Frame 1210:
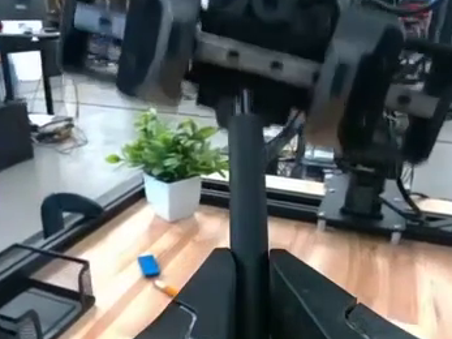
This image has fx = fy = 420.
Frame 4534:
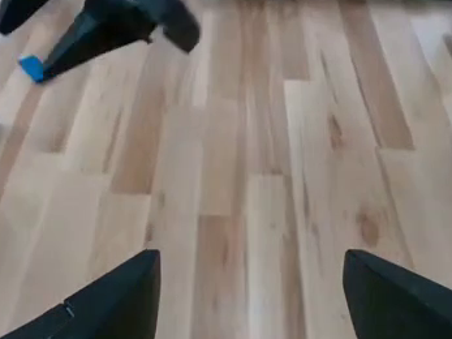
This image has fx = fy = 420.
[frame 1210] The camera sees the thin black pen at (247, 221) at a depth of ten centimetres.
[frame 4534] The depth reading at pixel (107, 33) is thirty-three centimetres.
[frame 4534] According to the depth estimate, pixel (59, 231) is thirty-six centimetres from the camera.
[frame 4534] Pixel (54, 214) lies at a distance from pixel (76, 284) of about seven centimetres.
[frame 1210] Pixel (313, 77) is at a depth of seventeen centimetres.
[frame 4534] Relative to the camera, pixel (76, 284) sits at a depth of thirty-three centimetres.
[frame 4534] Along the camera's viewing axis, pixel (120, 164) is forty-one centimetres out.
